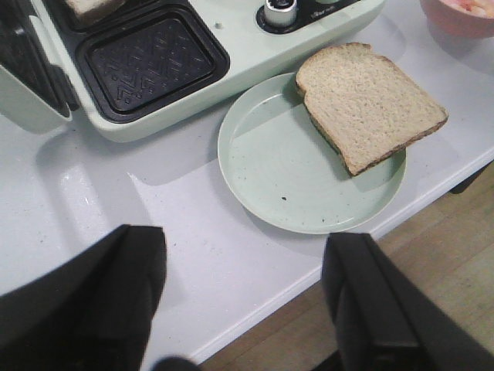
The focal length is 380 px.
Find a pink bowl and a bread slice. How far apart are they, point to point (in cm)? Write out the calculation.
Pink bowl: pixel (457, 22), depth ≈ 41.8 cm
Bread slice: pixel (369, 110), depth ≈ 38.5 cm
Difference in the image plane ≈ 14.6 cm
Depth difference = 41.8 - 38.5 = 3.3 cm
Distance = √(difference in the image plane² + depth difference²) = √(14.6² + 3.3²) = 15.0 cm
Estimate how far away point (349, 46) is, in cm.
41.5
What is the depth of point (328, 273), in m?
0.107
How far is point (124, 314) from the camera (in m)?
0.078
